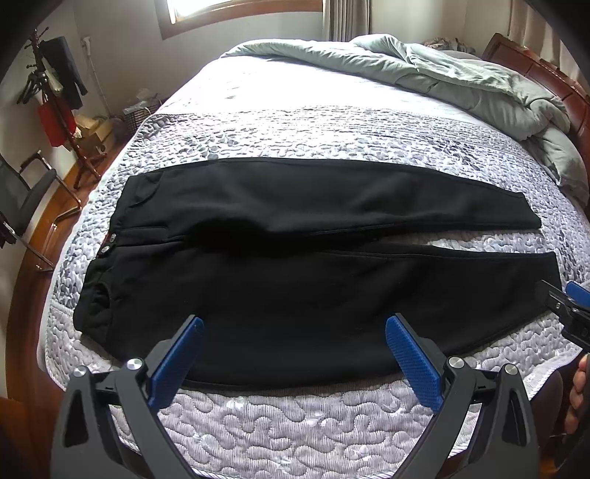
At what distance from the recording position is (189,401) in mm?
191

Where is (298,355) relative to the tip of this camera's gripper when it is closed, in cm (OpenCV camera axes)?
(0.4, 7.4, 8.8)

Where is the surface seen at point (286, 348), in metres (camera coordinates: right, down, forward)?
(-0.009, 0.103, 0.223)

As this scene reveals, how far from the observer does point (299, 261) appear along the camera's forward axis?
0.273 m

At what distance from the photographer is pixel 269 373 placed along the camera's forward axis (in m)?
0.207

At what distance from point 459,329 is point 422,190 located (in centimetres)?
23.4

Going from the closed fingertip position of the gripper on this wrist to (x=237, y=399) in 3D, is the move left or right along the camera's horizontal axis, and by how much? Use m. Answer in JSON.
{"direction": "left", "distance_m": 0.060}

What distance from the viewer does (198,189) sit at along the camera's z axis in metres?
0.336

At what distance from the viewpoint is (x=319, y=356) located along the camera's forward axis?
0.715ft

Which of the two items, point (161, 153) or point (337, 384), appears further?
point (161, 153)

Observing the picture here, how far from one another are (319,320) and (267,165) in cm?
26.6

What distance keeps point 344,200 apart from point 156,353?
0.313 meters

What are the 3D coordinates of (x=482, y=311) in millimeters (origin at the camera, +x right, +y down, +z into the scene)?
(265, 86, 229)

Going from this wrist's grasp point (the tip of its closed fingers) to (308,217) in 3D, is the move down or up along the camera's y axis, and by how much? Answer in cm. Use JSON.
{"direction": "up", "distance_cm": 8.0}

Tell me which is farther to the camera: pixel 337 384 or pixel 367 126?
pixel 367 126

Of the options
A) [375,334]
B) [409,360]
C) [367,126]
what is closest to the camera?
[409,360]

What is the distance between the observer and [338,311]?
0.807 feet

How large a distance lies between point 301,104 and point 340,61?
49.4 centimetres

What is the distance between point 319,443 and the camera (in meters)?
0.167

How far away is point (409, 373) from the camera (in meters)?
0.086

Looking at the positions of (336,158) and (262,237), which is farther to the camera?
(336,158)

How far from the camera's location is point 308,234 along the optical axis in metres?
0.280

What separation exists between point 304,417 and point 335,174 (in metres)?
0.349

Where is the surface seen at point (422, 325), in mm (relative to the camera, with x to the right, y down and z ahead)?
(154, 91, 231)

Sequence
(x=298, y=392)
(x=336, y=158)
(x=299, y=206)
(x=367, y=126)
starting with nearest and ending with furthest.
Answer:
(x=298, y=392)
(x=299, y=206)
(x=336, y=158)
(x=367, y=126)

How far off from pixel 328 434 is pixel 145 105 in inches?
91.52

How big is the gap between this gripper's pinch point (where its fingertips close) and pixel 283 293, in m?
0.126
